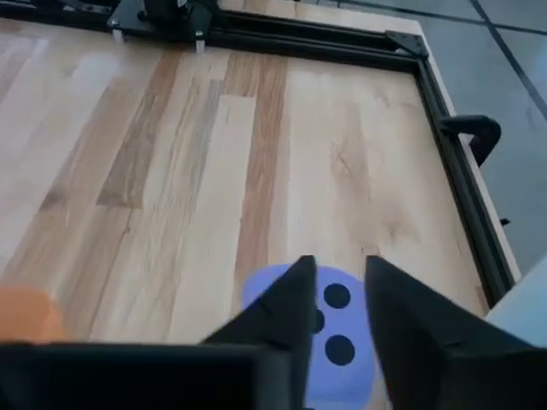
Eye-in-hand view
Distance of the black frame rail at [459, 171] from camera < 70 centimeters? Yes.
What's the range from the camera to the die at [334, 331]? 21.1 centimeters.
Pixel [123, 71] is how far from the camera? 47.5 centimeters.
Depth-wise, which is further back, pixel [64, 40] or pixel [82, 234]? Pixel [64, 40].
